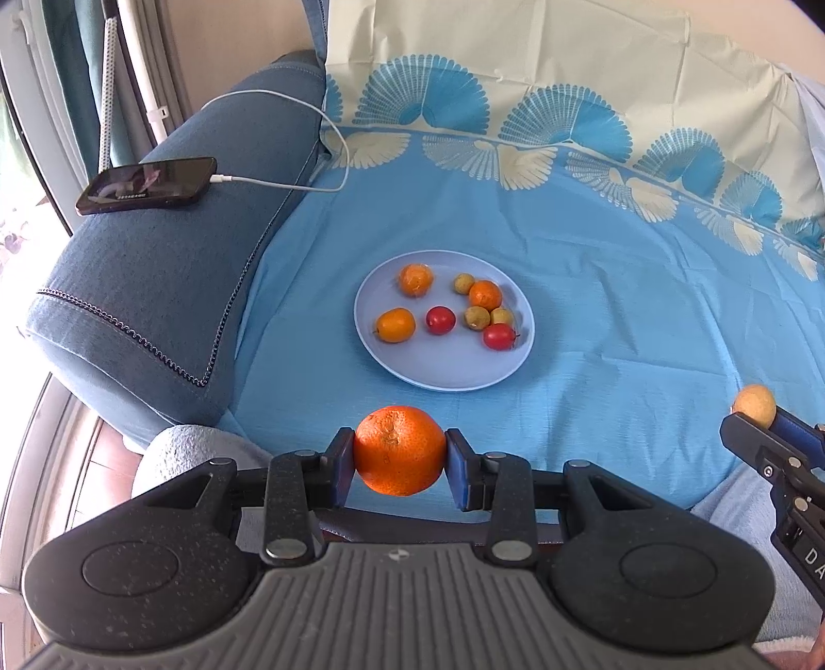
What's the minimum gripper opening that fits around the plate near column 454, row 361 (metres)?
Probably around 0.199 m.
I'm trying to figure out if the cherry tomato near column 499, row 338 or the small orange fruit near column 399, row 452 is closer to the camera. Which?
Looks like the small orange fruit.
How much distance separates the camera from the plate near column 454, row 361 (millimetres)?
The camera is 401 mm from the plate near column 454, row 361.
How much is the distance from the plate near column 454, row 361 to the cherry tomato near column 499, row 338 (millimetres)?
Roughly 55 mm.
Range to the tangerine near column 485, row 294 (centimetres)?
I'd estimate 42.5 cm.
